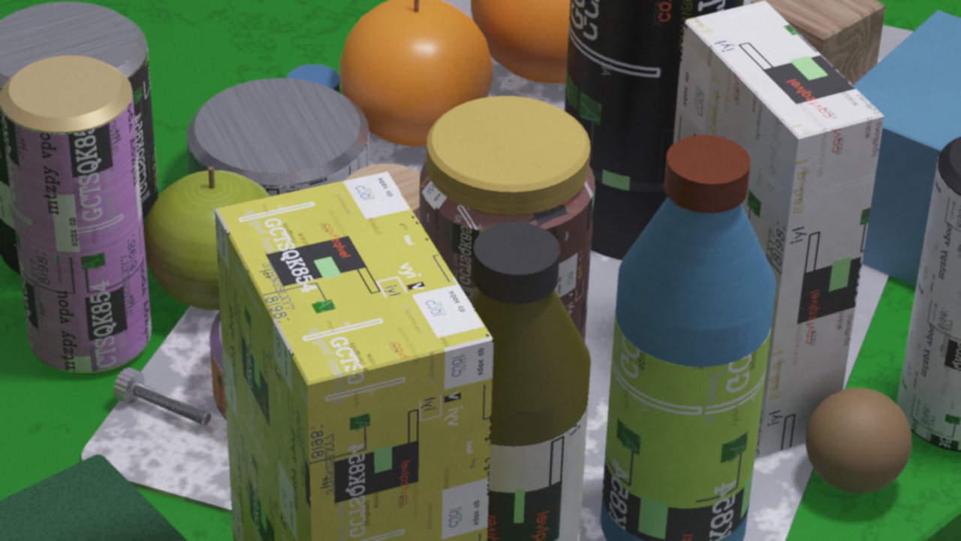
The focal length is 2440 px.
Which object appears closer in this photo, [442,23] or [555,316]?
[555,316]

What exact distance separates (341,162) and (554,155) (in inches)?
7.33

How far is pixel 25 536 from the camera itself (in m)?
0.930

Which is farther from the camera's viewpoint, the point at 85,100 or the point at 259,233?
the point at 85,100

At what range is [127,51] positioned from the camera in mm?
1049

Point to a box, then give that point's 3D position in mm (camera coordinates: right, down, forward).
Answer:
(790, 191), at (118, -30, 930)

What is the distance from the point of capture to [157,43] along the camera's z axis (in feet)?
4.116

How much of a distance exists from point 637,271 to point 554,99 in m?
0.338

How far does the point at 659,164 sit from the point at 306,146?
0.540 ft

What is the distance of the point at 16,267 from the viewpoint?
1.095 metres

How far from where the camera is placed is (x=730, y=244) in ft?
2.878

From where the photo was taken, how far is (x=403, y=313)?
0.807 meters

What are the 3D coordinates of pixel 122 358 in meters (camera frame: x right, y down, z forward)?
(-0.153, 0.038, 1.046)

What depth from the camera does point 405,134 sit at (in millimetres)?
1156

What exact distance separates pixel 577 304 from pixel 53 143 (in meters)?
0.220

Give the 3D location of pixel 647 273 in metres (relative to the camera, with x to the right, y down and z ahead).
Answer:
(0.061, 0.001, 0.887)

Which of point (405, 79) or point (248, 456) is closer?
point (248, 456)

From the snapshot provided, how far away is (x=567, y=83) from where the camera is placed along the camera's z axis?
43.00 inches

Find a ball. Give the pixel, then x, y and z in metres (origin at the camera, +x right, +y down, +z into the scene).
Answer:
(858, 440), at (0.150, 0.068, 0.970)
